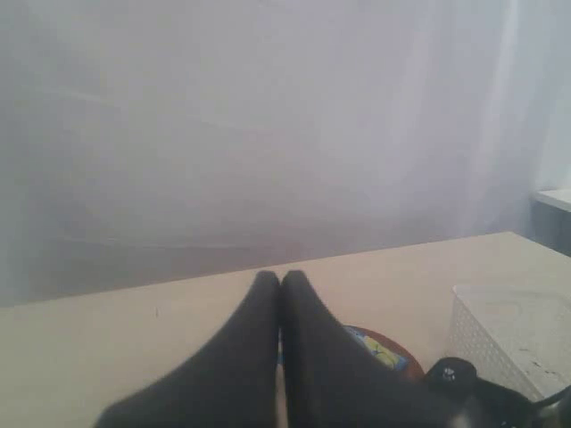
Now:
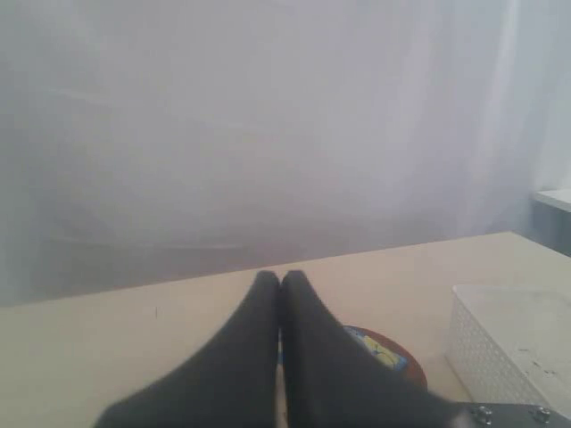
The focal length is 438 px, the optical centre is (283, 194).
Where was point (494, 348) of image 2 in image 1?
[494, 348]
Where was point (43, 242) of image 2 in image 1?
[44, 242]
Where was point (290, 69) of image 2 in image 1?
[290, 70]
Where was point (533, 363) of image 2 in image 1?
[534, 363]
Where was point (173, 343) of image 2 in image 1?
[174, 343]
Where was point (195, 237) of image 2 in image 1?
[196, 237]
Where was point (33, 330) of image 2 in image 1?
[34, 330]
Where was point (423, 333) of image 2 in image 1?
[423, 332]
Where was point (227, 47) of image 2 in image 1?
[227, 48]
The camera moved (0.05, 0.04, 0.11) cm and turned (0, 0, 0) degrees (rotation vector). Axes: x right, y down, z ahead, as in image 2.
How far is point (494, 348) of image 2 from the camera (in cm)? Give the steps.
Same point in image 1: (494, 348)
Lens distortion: small
Corrected for the turn = (494, 348) rotated by (0, 0, 0) degrees = (494, 348)
Disparity in x = 494 − 494 = 0 px, too small to triangulate
Estimated depth ≈ 43.0 cm
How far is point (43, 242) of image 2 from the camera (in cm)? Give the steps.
Same point in image 1: (44, 242)
Lens distortion: small
Corrected for the turn = (44, 242) rotated by (0, 0, 0) degrees = (44, 242)
Disparity in x = 44 − 43 = 1 px, too small to triangulate
Estimated depth ≈ 71.0 cm
